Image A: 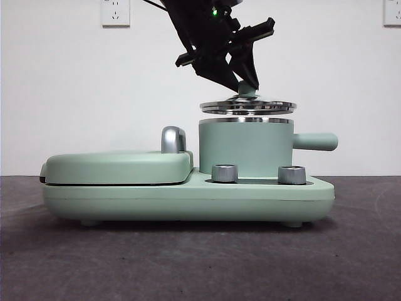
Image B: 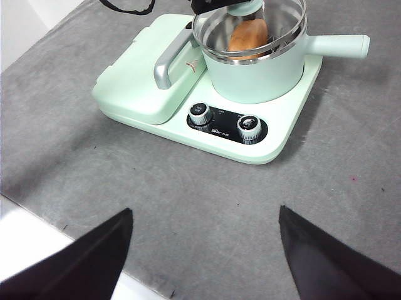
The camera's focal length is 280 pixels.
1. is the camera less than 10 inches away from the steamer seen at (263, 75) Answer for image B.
no
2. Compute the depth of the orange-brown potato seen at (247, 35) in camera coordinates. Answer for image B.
Roughly 16.1 inches.
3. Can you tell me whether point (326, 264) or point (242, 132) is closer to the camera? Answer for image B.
Point (326, 264) is nearer.
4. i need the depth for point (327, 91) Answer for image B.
19.4 inches.
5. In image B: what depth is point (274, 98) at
It's roughly 17.3 inches from the lens.
